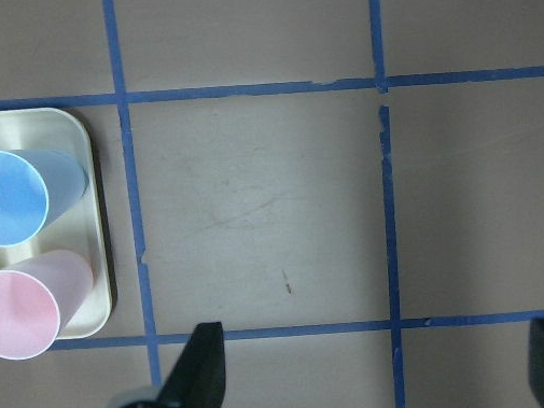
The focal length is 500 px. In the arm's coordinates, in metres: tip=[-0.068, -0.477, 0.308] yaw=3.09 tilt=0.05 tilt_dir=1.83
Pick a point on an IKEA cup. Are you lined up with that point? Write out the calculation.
IKEA cup: pixel (33, 184)
Spot straight below the gripper: (342, 161)
Error right in the picture ≈ -0.264 m
Error up in the picture ≈ -0.008 m
Picture right, in the arm's axes = (cos(yaw), sin(yaw)) = (cos(3.09), sin(3.09)) = (-0.999, 0.052)
Picture up, in the arm's axes = (-sin(yaw), cos(yaw)) = (-0.052, -0.999)
Move = error right × picture right + error up × picture up = -0.264 × (-0.999, 0.052) + (-0.008) × (-0.052, -0.999) = (0.264, -0.006) m
New position = tip + move = (-0.068, -0.477) + (0.264, -0.006) = (0.196, -0.483) m
Length of the move = √(0.264² + (-0.006)²) = 0.264 m
Lined up (within 0.02 m)? 0.264 ≥ 0.02, so no
